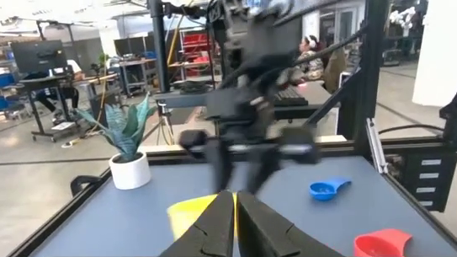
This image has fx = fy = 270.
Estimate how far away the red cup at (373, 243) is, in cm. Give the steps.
True size ≈ 7.5 cm
Endpoints: (354, 243), (405, 243)
Apparent size = 405 − 354 = 51 px
Depth = focal length × true size ÷ apparent size = 270 × 7.5 ÷ 51 = 39.7 cm
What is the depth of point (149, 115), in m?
0.714
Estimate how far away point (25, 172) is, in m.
3.486
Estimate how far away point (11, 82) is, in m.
5.168
